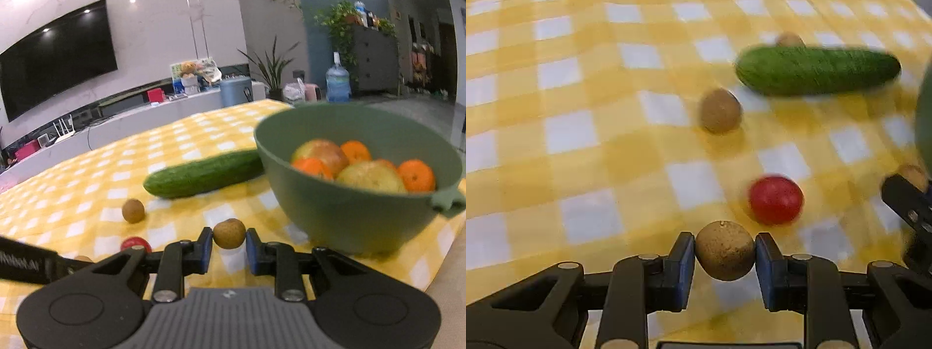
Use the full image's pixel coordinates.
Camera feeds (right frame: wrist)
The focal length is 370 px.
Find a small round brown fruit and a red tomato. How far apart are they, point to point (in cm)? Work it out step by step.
Small round brown fruit: at (725, 256), depth: about 13.0 cm
Red tomato: at (776, 198), depth: about 19.4 cm
Difference in the image plane: about 2.9 cm
Depth difference = 19.4 - 13.0 = 6.4 cm
Straight-line distance = sqrt(difference in the image plane^2 + depth difference^2) = sqrt(2.9^2 + 6.4^2) = 7.0 cm
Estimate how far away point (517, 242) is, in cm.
16.1
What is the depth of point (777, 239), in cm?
20.1
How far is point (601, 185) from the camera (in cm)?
19.2
